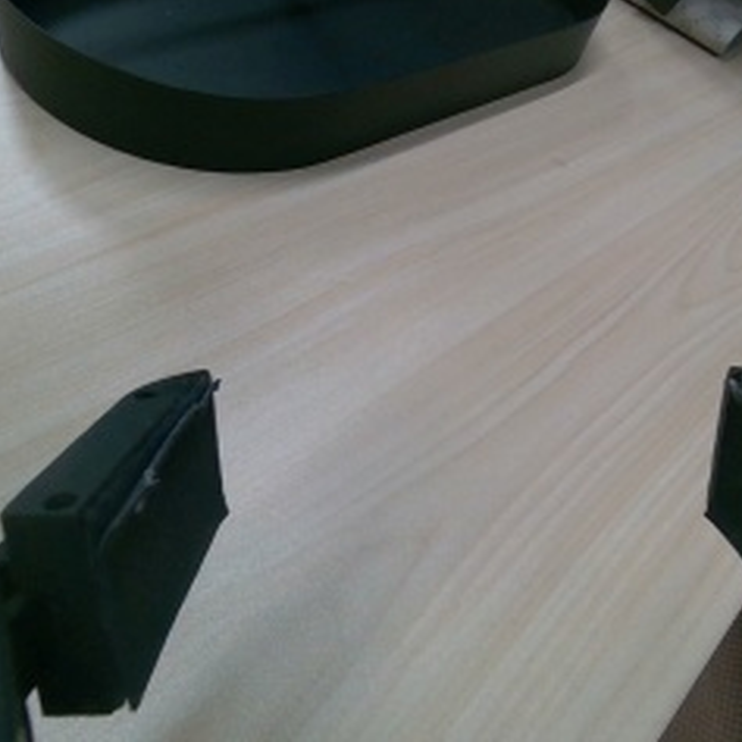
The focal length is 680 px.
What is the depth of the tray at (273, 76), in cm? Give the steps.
Actual size ≈ 22.0 cm
Opposite edges: (17, 81), (546, 81)
Apparent size = 546 − 17 = 529 px
Depth = focal length × actual size ÷ apparent size = 680 × 22.0 ÷ 529 = 28.3 cm
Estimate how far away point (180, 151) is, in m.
0.220
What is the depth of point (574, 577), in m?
0.176
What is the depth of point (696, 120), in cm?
34.4
